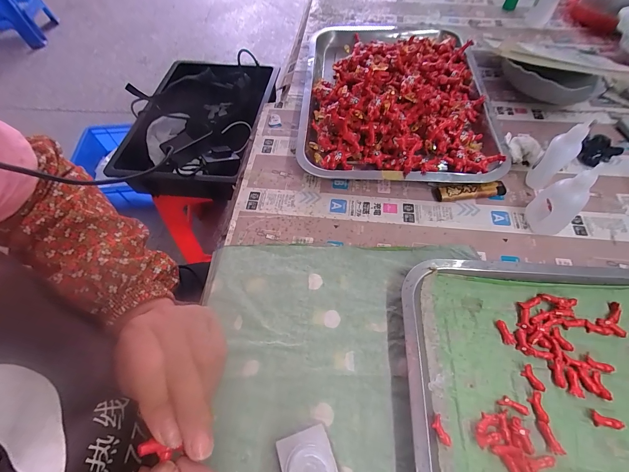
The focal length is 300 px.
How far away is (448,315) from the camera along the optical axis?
0.956ft

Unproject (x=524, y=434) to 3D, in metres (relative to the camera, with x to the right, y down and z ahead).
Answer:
(0.166, 0.157, 0.237)

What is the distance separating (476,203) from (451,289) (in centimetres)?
12.3

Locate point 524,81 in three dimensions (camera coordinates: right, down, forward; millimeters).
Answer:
(280, -206, 400)

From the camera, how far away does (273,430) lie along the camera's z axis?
251 millimetres

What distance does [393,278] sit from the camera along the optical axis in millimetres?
316

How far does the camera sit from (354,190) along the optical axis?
379 millimetres

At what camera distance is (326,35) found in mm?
537

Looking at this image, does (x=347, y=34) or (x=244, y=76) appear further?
(x=244, y=76)

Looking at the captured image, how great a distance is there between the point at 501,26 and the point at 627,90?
24.3 cm

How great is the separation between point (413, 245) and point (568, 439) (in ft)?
0.67

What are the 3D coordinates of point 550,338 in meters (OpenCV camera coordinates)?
(0.216, 0.093, 0.275)

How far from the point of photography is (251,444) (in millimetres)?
247

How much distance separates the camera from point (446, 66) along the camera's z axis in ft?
1.46

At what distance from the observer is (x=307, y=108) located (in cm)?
42.0

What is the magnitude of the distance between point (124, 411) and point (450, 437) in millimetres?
263

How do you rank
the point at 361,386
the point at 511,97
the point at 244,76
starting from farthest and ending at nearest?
the point at 244,76
the point at 511,97
the point at 361,386

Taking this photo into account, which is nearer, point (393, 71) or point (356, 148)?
point (356, 148)

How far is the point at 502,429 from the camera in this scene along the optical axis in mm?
242

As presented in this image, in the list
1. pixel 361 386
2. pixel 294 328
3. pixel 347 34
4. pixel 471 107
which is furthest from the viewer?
pixel 347 34

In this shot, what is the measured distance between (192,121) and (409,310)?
752 millimetres

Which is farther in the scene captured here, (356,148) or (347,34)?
(347,34)

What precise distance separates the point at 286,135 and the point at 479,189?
0.26m
